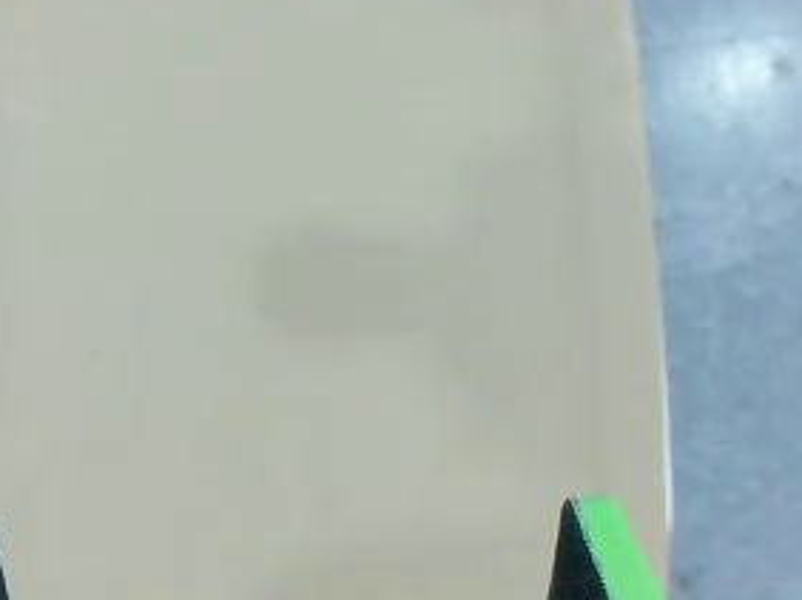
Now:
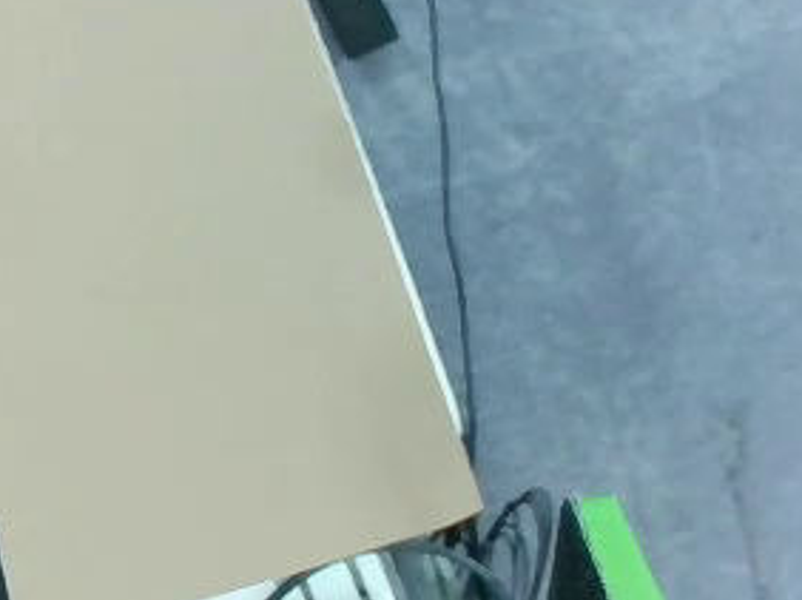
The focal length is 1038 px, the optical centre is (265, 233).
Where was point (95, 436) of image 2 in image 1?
[327, 499]
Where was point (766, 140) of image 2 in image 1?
[768, 323]
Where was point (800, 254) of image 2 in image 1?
[777, 435]
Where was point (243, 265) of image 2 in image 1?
[523, 355]
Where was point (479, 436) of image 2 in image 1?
hidden
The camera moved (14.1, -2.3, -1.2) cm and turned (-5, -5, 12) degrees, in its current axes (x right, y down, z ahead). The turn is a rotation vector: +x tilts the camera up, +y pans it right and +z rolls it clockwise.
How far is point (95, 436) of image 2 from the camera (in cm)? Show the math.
Same point in image 1: (327, 499)
Lens distortion: small
Without the rotation = (327, 499) rotated by (5, 5, -12) degrees = (461, 379)
Parallax in x = 461 - 95 = 366 px
Pixels from centre = 461 - 265 = 196 px
Depth = (focal length · move right - pixels from centre · move ahead) / parallax = (1038 · 14.1 - 196 · (-1.2)) / 366 = (14635.8 - (-235.2)) / 366 = 14871 / 366 = 40.6 cm
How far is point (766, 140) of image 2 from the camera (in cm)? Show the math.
Same point in image 1: (768, 323)
Lens distortion: too large to triangulate
Depth by eye ≈ 123.5 cm
